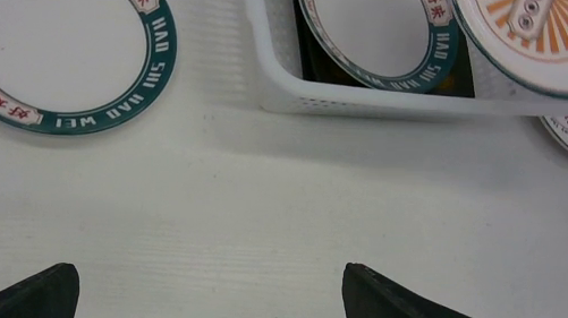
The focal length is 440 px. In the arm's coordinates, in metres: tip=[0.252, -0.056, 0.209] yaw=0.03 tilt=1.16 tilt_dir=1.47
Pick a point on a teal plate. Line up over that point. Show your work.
Teal plate: pixel (371, 5)
Spot straight below the gripper: (142, 311)
Offset right in the picture: about 0.226 m
Offset up in the picture: about 0.323 m
Picture right, in the arm's axes = (cos(yaw), sin(yaw)) = (cos(0.03), sin(0.03)) = (1.000, 0.030)
Picture up, in the arm's axes = (-sin(yaw), cos(yaw)) = (-0.030, 1.000)
Move = offset right * picture right + offset up * picture up = 0.226 * (1.000, 0.030) + 0.323 * (-0.030, 1.000) = (0.216, 0.330) m
New position = tip + move = (0.252, -0.056) + (0.216, 0.330) = (0.468, 0.274) m
Distance to move = sqrt(0.216^2 + 0.330^2) = 0.394 m
Lined up before moving (within 0.02 m)? 0.394 >= 0.02, so no
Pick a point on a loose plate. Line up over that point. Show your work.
Loose plate: pixel (54, 42)
Spot straight below the gripper: (142, 311)
Offset right in the picture: about -0.085 m
Offset up in the picture: about 0.225 m
Picture right, in the arm's axes = (cos(yaw), sin(yaw)) = (cos(0.03), sin(0.03)) = (1.000, 0.030)
Picture up, in the arm's axes = (-sin(yaw), cos(yaw)) = (-0.030, 1.000)
Move = offset right * picture right + offset up * picture up = -0.085 * (1.000, 0.030) + 0.225 * (-0.030, 1.000) = (-0.092, 0.222) m
New position = tip + move = (0.252, -0.056) + (-0.092, 0.222) = (0.160, 0.166) m
Distance to move = sqrt((-0.092)^2 + 0.222^2) = 0.240 m
Lined up before moving (within 0.02 m)? 0.240 >= 0.02, so no
